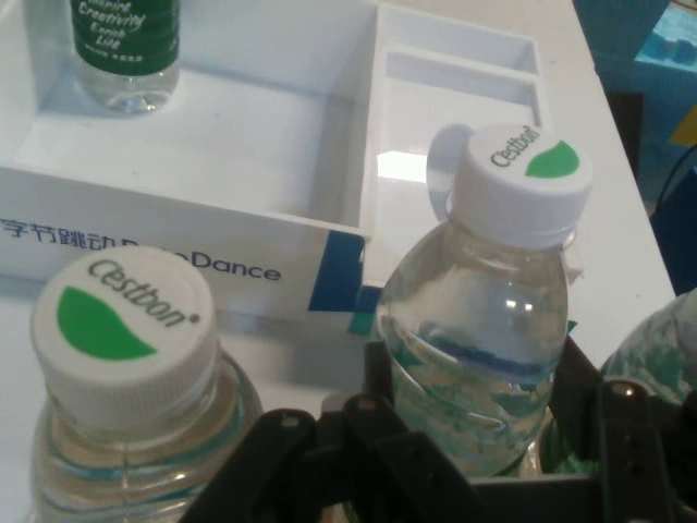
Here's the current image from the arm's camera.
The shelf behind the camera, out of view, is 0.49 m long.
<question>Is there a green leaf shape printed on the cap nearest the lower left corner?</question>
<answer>Yes, that cap has a green leaf shape on it.</answer>
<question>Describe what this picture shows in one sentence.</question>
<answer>A black gripper is at a clear water bottle with a white cap, with other bottles nearby and a white open box on a white table.</answer>
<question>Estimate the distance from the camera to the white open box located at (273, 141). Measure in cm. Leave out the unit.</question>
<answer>43.0</answer>
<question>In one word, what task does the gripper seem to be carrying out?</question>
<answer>Packing</answer>
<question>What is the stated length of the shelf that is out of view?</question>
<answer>0.49 m</answer>
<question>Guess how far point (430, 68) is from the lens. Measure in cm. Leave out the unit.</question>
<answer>39.1</answer>
